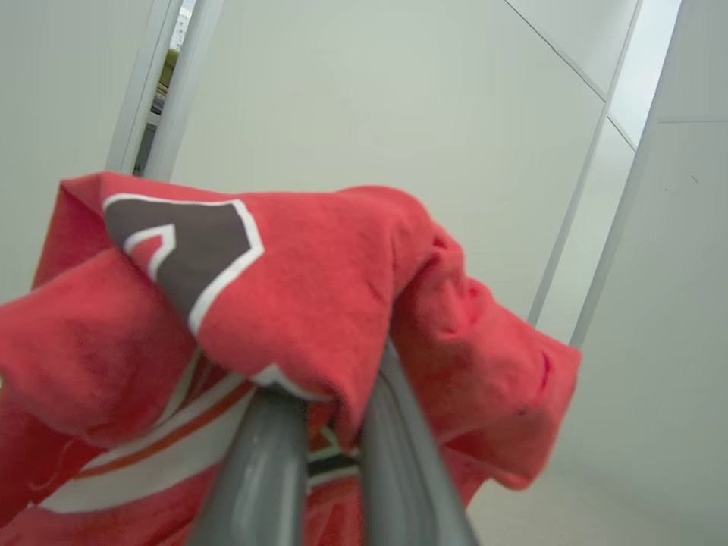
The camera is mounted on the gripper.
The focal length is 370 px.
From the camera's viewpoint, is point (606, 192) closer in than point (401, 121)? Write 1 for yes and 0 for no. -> 0
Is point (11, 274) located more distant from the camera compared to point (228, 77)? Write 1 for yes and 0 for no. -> 0
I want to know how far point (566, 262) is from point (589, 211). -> 0.153 metres
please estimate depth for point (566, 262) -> 1.114 metres
